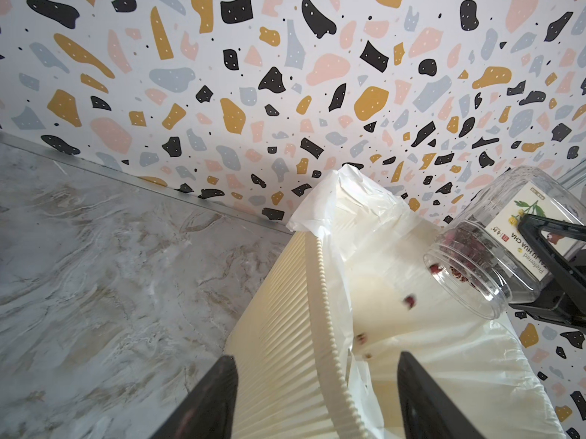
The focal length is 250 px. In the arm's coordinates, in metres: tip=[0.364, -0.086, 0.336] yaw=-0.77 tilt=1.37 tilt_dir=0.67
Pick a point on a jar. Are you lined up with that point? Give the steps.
Jar: pixel (481, 260)
Where the gripper would land if lowered vertically: below the picture
Offset right in the picture ≈ 0.142 m
Offset up in the picture ≈ 0.099 m
Picture right, in the arm's axes = (cos(yaw), sin(yaw)) = (cos(-0.77), sin(-0.77)) = (0.718, -0.696)
Picture up, in the arm's axes = (-sin(yaw), cos(yaw)) = (0.696, 0.718)
Move = offset right * picture right + offset up * picture up = 0.142 * (0.718, -0.696) + 0.099 * (0.696, 0.718) = (0.171, -0.028) m
Goal = tip + move = (0.364, -0.086) + (0.171, -0.028) = (0.535, -0.114) m
Distance to move = sqrt(0.171^2 + (-0.028)^2) = 0.173 m
Lined up (within 0.02 m)? 0.173 >= 0.02, so no
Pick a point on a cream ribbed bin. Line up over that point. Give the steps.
Cream ribbed bin: pixel (293, 396)
Where the gripper would land if lowered vertically: below the picture
Offset right in the picture ≈ 0.031 m
Offset up in the picture ≈ 0.016 m
Picture right, in the arm's axes = (cos(yaw), sin(yaw)) = (cos(-0.77), sin(-0.77)) = (0.718, -0.696)
Picture up, in the arm's axes = (-sin(yaw), cos(yaw)) = (0.696, 0.718)
Move = offset right * picture right + offset up * picture up = 0.031 * (0.718, -0.696) + 0.016 * (0.696, 0.718) = (0.033, -0.010) m
Goal = tip + move = (0.364, -0.086) + (0.033, -0.010) = (0.397, -0.096) m
Distance to move = sqrt(0.033^2 + (-0.010)^2) = 0.034 m
Lined up already (within 0.02 m)? 0.034 >= 0.02, so no
